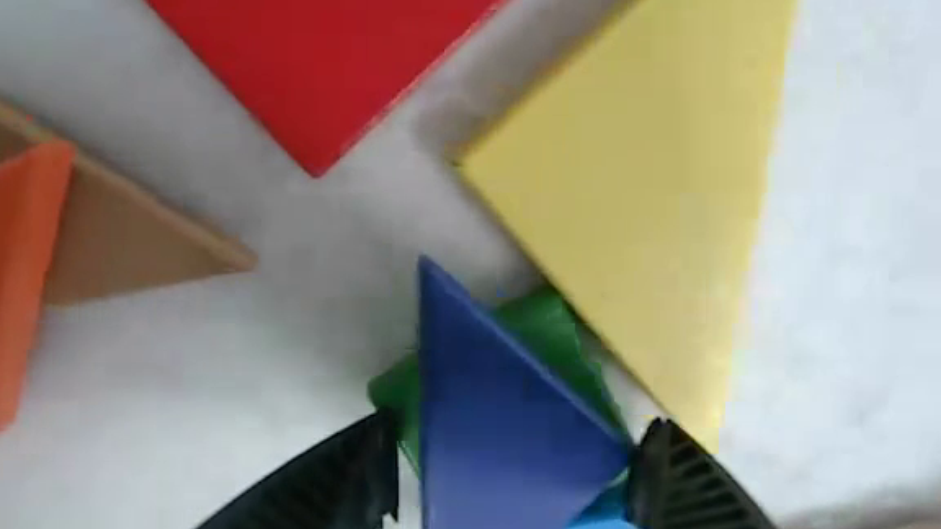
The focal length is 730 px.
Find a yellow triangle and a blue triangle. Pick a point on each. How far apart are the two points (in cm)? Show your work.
Yellow triangle: pixel (623, 172), depth ≈ 11.0 cm
Blue triangle: pixel (518, 454), depth ≈ 11.3 cm
Offset in the image plane ≈ 4.5 cm
Depth offset = 11.3 - 11.0 = 0.3 cm
Total distance = sqrt(offset in the image plane^2 + depth offset^2) = sqrt(4.5^2 + 0.3^2) = 4.5 cm
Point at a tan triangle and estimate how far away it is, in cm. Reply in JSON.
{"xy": [126, 242], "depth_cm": 10.7}
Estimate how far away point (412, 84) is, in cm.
10.5
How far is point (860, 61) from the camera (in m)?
0.12
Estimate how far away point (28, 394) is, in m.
0.12
